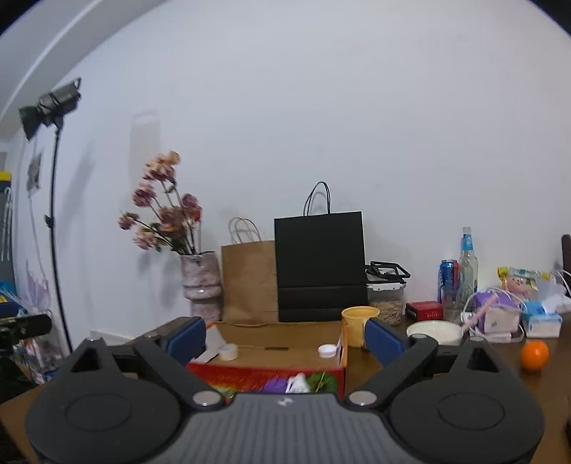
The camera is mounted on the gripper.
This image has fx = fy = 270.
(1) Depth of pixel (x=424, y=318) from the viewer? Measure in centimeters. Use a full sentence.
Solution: The camera is separated from pixel (x=424, y=318) by 67 cm.
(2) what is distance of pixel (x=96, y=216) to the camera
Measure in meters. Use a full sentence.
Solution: Pixel (x=96, y=216) lies at roughly 1.10 m from the camera.
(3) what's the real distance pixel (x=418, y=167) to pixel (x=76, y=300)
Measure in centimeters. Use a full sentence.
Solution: The 3D distance between pixel (x=418, y=167) and pixel (x=76, y=300) comes to 184 cm.
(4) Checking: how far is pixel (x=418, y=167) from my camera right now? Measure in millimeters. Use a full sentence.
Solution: The distance from the camera to pixel (x=418, y=167) is 730 mm.
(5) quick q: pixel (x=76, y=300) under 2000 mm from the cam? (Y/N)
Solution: Y
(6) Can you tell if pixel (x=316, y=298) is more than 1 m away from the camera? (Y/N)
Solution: N
